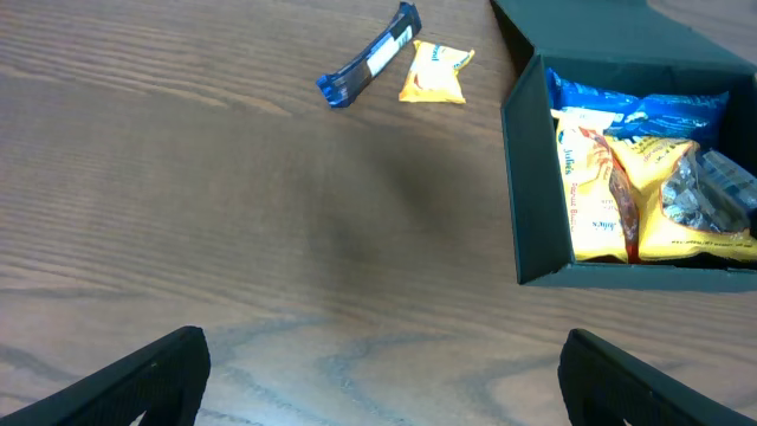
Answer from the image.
the dark blue snack packet at (340, 84) vertical offset from gripper line, gripper frame: 23 millimetres up
TCP lateral offset to the yellow cheese packet at (432, 86): 48 millimetres right
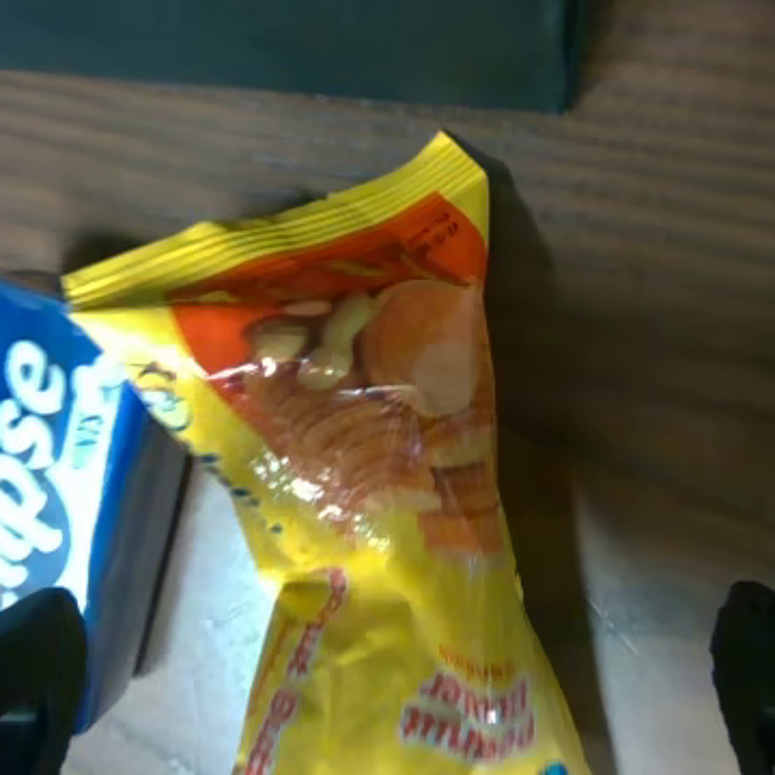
the dark blue snack packet at (59, 470) vertical offset from gripper line, gripper frame: 11 millimetres up
TCP lateral offset to the dark blue snack packet at (59, 470): 55 millimetres left
